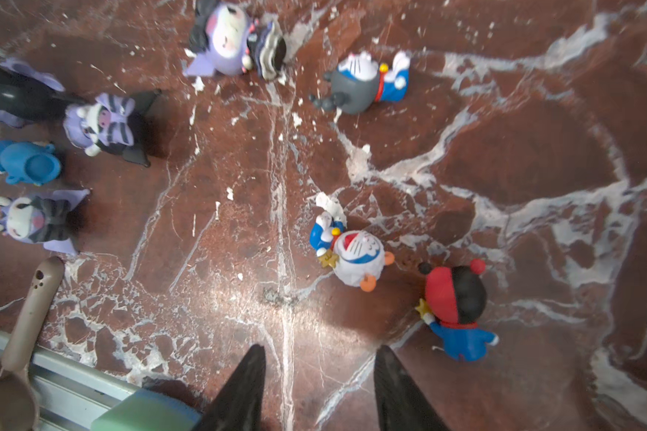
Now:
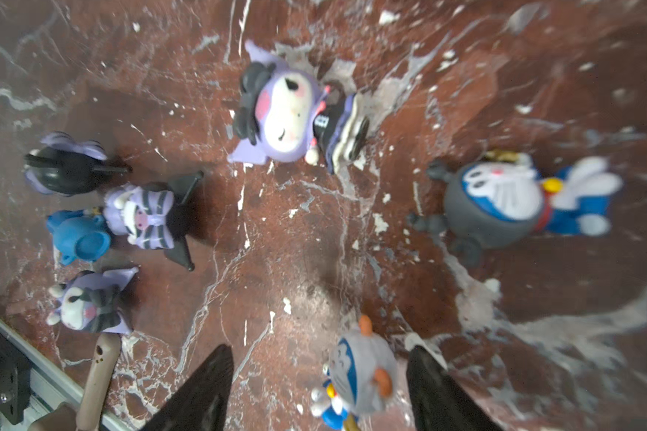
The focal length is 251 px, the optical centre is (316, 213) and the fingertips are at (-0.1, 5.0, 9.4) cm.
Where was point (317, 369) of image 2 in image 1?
[254, 239]
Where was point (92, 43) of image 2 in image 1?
out of view
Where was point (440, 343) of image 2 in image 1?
[338, 195]
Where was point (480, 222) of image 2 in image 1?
[345, 85]
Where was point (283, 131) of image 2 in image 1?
[225, 39]
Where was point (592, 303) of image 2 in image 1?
[417, 149]
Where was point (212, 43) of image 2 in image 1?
[171, 1]
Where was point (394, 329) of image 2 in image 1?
[308, 192]
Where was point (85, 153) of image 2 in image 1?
[44, 81]
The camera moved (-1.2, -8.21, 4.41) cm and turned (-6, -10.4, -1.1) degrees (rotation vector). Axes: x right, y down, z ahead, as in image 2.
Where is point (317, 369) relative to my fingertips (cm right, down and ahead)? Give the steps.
In image 1: (254, 239)
Lens distortion: small
With the camera's turn undone = (254, 239) rotated by (6, 10.4, 1.1) degrees = (301, 211)
Disparity in y = 211 − 369 = -158 px
Pixels from centre = 211 − 213 = -2 px
Depth = (focal length × move down − pixels from centre × move ahead) ÷ disparity = (251 × (-8.21) − (-2) × 4.41) ÷ (-158) = (-2060.71 − (-8.82)) ÷ (-158) = -2051.89 ÷ (-158) = 13.0 cm
Right of the camera ≈ 0.1 cm
Down from the camera ≈ 7.6 cm
Offset = (right, down, depth) − fingertips = (0.1, 7.6, 13.0) − (-0.1, 5.0, 9.4) = (0.2, 2.6, 3.6) cm
Is that point where the fingertips would close? no
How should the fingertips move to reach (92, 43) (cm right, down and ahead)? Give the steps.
In image 1: out of view, so can't triangulate
Estimated depth ≈ 19.2 cm
Right of the camera ≈ -17.2 cm
Down from the camera ≈ -12.2 cm
Offset = (right, down, depth) − fingertips = (-17.2, -12.2, 19.2) − (-0.1, 5.0, 9.4) = (-17.1, -17.2, 9.8) cm
Is that point where the fingertips would close? no
